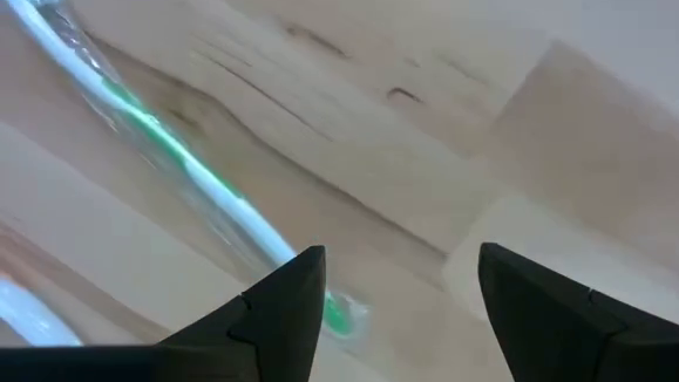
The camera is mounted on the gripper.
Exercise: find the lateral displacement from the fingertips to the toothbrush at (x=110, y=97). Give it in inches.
Close to 4.3 in to the left.
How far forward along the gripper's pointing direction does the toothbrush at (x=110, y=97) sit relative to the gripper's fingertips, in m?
Still 0.052 m.
